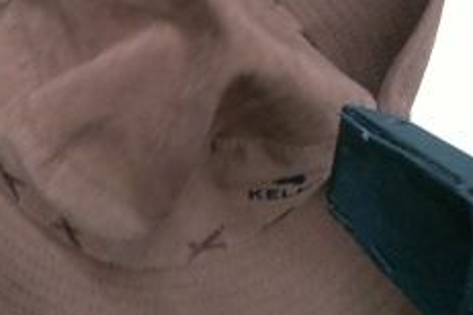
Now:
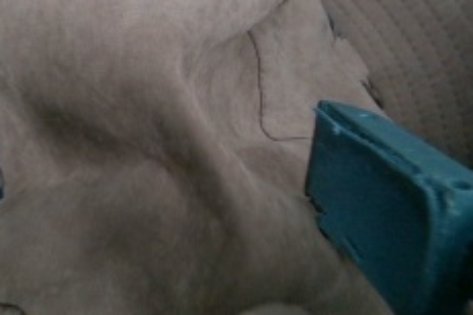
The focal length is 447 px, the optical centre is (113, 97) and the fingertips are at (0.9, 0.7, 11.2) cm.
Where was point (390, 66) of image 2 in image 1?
[317, 23]
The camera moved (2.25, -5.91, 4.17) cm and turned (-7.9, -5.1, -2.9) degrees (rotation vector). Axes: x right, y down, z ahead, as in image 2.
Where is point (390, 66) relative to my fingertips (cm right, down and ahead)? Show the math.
Same point in image 1: (317, 23)
Lens distortion: small
Corrected for the turn = (317, 23) rotated by (7.9, 5.1, 2.9) degrees = (381, -35)
Shift in y = -35 − 66 = -101 px
Pixels from centre = -35 − 97 = -132 px
Depth = (focal length × move down − pixels from centre × move ahead) ÷ shift = (447 × (-5.91) − (-132) × 4.17) ÷ (-101) = (-2641.77 − (-550.44)) ÷ (-101) = -2091.33 ÷ (-101) = 20.7 cm
Right of the camera = (x − centre x) × depth ÷ focal length = (390 − 113) × 20.7 ÷ 447 = 12.8 cm
Down from the camera = (y − centre y) × depth ÷ focal length = (66 − 97) × 20.7 ÷ 447 = -1.4 cm
From the fingertips = (right, down, depth) − fingertips = (12.8, -1.4, 20.7) − (0.9, 0.7, 11.2) = (11.9, -2.1, 9.5) cm
Is that point where the fingertips would close? no
